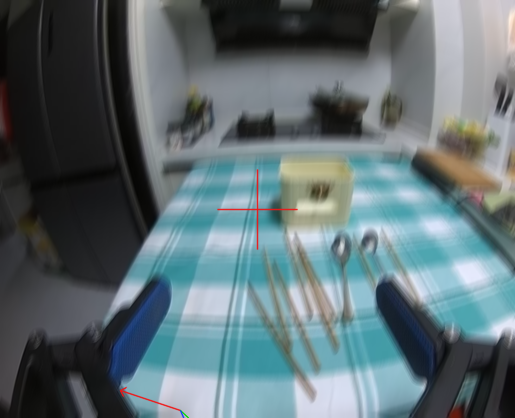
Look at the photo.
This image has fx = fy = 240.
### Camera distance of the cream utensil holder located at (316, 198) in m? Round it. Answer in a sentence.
Relative to the camera, the cream utensil holder located at (316, 198) sits at a depth of 0.50 metres.

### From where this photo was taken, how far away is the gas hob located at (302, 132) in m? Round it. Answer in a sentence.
From where the picture was taken, the gas hob located at (302, 132) is about 1.10 metres away.

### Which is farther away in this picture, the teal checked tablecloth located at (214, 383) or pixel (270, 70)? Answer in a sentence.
Of the teal checked tablecloth located at (214, 383) and pixel (270, 70), the one farther from the camera is pixel (270, 70).

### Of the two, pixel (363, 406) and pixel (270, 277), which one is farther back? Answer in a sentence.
Measured from the camera, the farther of pixel (363, 406) and pixel (270, 277) is pixel (270, 277).

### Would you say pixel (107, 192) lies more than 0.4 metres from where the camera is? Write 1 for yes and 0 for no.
1

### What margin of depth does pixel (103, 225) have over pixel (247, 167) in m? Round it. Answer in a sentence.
The extra depth of pixel (103, 225) over pixel (247, 167) is 0.18 metres.

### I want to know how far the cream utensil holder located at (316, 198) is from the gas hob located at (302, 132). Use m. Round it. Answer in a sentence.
As the crow flies, the cream utensil holder located at (316, 198) to the gas hob located at (302, 132) is 0.69 metres.

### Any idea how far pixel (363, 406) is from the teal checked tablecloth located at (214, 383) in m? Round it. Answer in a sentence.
From pixel (363, 406) to the teal checked tablecloth located at (214, 383) it is 0.19 metres.

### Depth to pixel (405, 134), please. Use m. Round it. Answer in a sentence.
From the viewpoint of this photo, pixel (405, 134) is 1.07 metres away.

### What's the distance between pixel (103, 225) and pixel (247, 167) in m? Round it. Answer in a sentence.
The direct distance between pixel (103, 225) and pixel (247, 167) works out to 0.81 metres.

